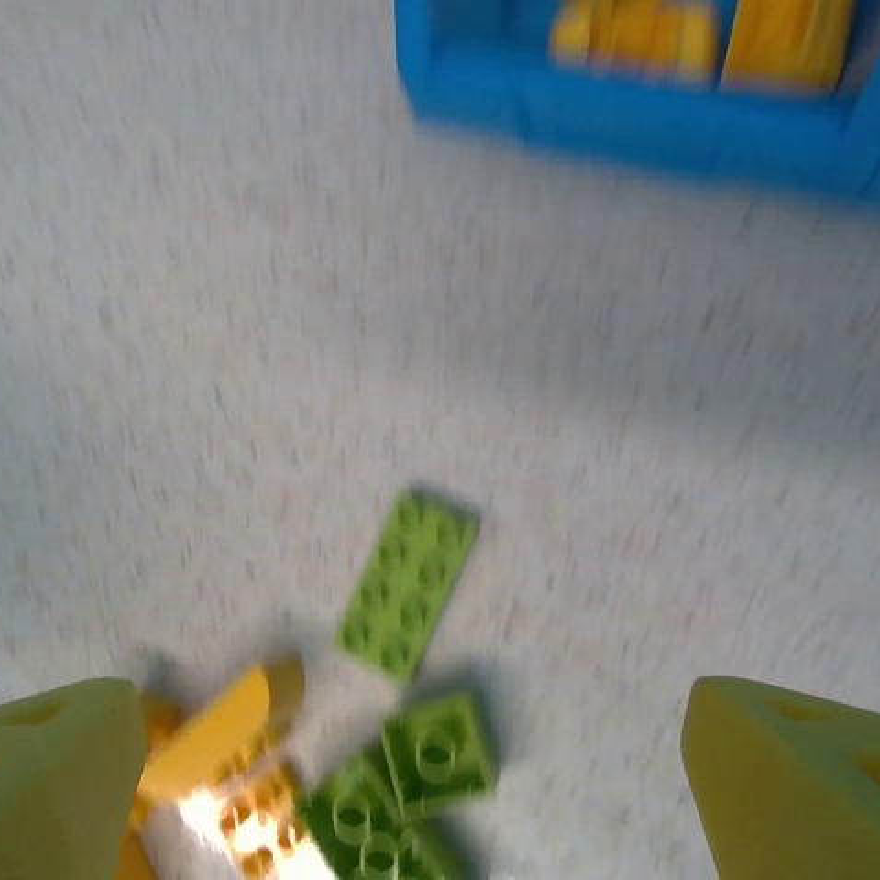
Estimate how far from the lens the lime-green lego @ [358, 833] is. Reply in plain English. Seen from the camera, the lime-green lego @ [358, 833] lies at a depth of 9.3 inches.
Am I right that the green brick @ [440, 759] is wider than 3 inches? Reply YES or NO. NO
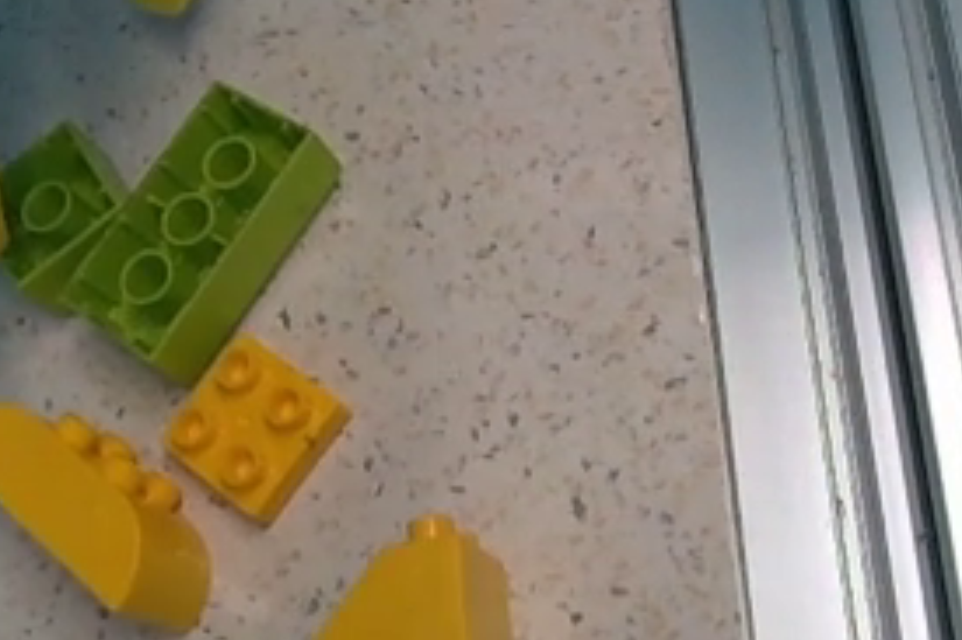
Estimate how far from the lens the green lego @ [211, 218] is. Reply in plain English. Seen from the camera, the green lego @ [211, 218] lies at a depth of 12.2 inches.
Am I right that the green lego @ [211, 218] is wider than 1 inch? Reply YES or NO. YES
